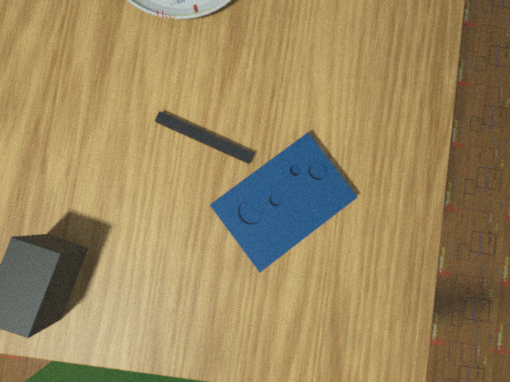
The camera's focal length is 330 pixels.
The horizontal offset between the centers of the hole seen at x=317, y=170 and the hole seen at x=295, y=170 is 31 millimetres.
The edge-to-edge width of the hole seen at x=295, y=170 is 15 millimetres.
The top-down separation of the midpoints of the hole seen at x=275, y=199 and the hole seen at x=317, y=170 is 70 millimetres.
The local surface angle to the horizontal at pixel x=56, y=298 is 90 deg.
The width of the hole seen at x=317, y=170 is 26 millimetres.
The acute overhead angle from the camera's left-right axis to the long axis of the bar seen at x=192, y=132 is 24 deg.
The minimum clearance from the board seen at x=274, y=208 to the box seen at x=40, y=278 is 173 millimetres.
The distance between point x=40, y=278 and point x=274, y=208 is 289 millimetres.
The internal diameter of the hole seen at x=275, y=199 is 18 millimetres.
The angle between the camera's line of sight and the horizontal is 85 deg.
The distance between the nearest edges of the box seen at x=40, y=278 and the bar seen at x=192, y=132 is 194 millimetres.
